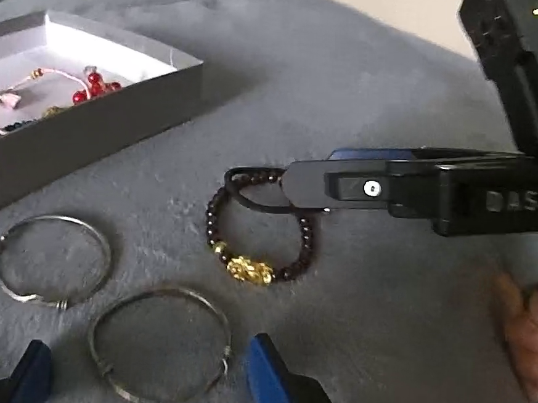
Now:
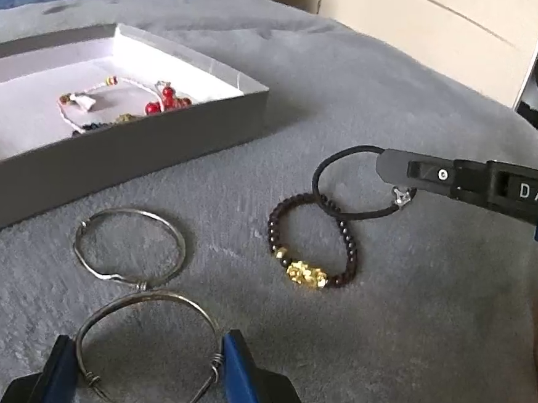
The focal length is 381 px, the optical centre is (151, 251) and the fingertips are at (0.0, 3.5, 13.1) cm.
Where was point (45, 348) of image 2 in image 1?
out of view
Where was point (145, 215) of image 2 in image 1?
[68, 221]
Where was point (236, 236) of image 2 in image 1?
[169, 234]
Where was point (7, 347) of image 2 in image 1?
out of view
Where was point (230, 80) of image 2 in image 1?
[162, 57]
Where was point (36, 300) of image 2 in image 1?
out of view
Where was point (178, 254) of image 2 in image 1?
[103, 263]
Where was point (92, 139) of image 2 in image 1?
[14, 140]
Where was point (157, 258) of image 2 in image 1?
[81, 270]
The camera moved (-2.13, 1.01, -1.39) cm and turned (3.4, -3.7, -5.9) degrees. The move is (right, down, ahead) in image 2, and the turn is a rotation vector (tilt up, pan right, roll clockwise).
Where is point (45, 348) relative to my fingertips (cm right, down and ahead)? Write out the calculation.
Same point in image 1: out of view, so can't triangulate
Depth ≈ 12.6 cm
Right of the camera ≈ -3.7 cm
Down from the camera ≈ 3.4 cm
From the fingertips = (right, down, depth) − fingertips = (-3.7, 3.4, 12.6) − (0.0, 3.5, 13.1) = (-3.7, -0.1, -0.5) cm
If I closed now, would that point be between the fingertips? maybe
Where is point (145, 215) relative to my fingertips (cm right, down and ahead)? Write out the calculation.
Same point in image 1: (68, 221)
Lens distortion: small
Without the rotation = (68, 221) rotated by (-3.4, 3.7, 5.9) degrees = (96, 237)
Parallax in x = 96 − 145 = -49 px
Pixels from centre = 96 − 151 = -55 px
Depth = (focal length × move right − pixels from centre × move ahead) ÷ parallax = (381 × (-2.13) − (-55) × (-1.39)) ÷ (-49) = (-811.53 − 76.45) ÷ (-49) = -887.98 ÷ (-49) = 18.1 cm
Right of the camera = (x − centre x) × depth ÷ focal length = (145 − 151) × 18.1 ÷ 381 = -0.3 cm
Down from the camera = (y − centre y) × depth ÷ focal length = (215 − 251) × 18.1 ÷ 381 = -1.7 cm
From the fingertips = (right, down, depth) − fingertips = (-0.3, -1.7, 18.1) − (0.0, 3.5, 13.1) = (-0.3, -5.2, 5.0) cm
If I closed now, would that point be between the fingertips? no
